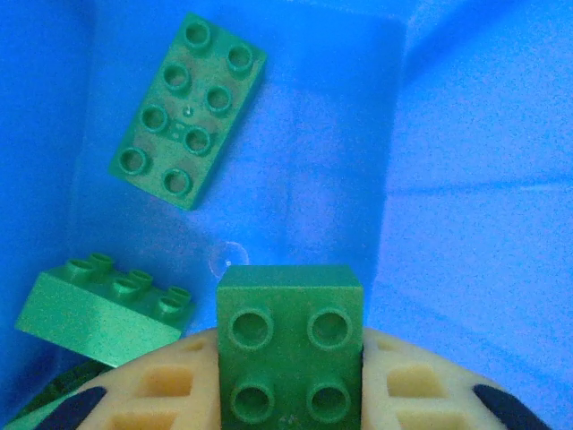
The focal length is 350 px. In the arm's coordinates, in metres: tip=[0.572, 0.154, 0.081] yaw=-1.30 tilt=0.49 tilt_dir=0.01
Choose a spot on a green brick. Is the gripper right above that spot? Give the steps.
Green brick: pixel (289, 320)
Where the gripper would land: (287, 349)
Gap right in the picture ~ -0.003 m
Gap up in the picture ~ 0.013 m
Picture right, in the arm's axes = (cos(yaw), sin(yaw)) = (cos(-1.30), sin(-1.30)) = (0.267, -0.964)
Picture up, in the arm's axes = (-sin(yaw), cos(yaw)) = (0.964, 0.267)
Move = gap right * picture right + gap up * picture up = -0.003 * (0.267, -0.964) + 0.013 * (0.964, 0.267) = (0.012, 0.006) m
Target = tip + move = (0.572, 0.154) + (0.012, 0.006) = (0.584, 0.160) m
Length of the move = sqrt(0.012**2 + 0.006**2) = 0.013 m
Lined up (within 0.02 m)? 0.013 < 0.02, so yes
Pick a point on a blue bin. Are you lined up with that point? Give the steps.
Blue bin: pixel (400, 150)
Where the gripper would land: (287, 349)
Gap right in the picture ~ 0.054 m
Gap up in the picture ~ 0.062 m
Picture right, in the arm's axes = (cos(yaw), sin(yaw)) = (cos(-1.30), sin(-1.30)) = (0.267, -0.964)
Picture up, in the arm's axes = (-sin(yaw), cos(yaw)) = (0.964, 0.267)
Move = gap right * picture right + gap up * picture up = 0.054 * (0.267, -0.964) + 0.062 * (0.964, 0.267) = (0.074, -0.036) m
Target = tip + move = (0.572, 0.154) + (0.074, -0.036) = (0.646, 0.118) m
Length of the move = sqrt(0.074**2 + (-0.036)**2) = 0.082 m
Lined up (within 0.02 m)? 0.082 >= 0.02, so no
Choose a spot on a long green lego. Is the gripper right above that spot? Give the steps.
Long green lego: pixel (209, 73)
Where the gripper would land: (287, 349)
Gap right in the picture ~ -0.022 m
Gap up in the picture ~ 0.086 m
Picture right, in the arm's axes = (cos(yaw), sin(yaw)) = (cos(-1.30), sin(-1.30)) = (0.267, -0.964)
Picture up, in the arm's axes = (-sin(yaw), cos(yaw)) = (0.964, 0.267)
Move = gap right * picture right + gap up * picture up = -0.022 * (0.267, -0.964) + 0.086 * (0.964, 0.267) = (0.077, 0.044) m
Target = tip + move = (0.572, 0.154) + (0.077, 0.044) = (0.649, 0.198) m
Length of the move = sqrt(0.077**2 + 0.044**2) = 0.089 m
Lined up (within 0.02 m)? 0.089 >= 0.02, so no
